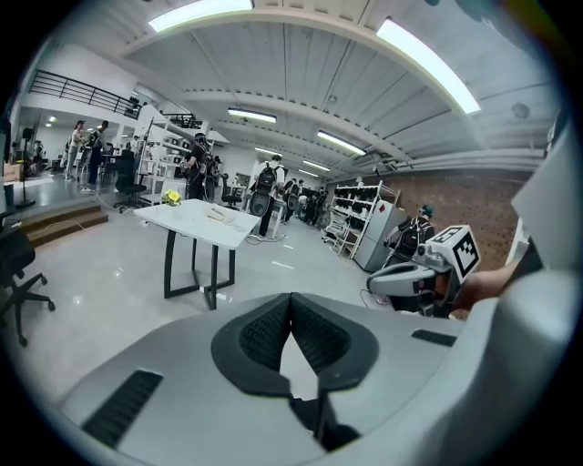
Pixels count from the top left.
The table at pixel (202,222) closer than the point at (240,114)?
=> Yes.
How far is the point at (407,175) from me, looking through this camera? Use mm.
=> I'd estimate 2697 mm.
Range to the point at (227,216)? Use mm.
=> It's roughly 885 mm from the lens.
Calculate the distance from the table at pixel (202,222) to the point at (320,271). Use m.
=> I get 1.933 m.
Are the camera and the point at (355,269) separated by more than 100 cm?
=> Yes.
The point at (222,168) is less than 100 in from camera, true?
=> No.
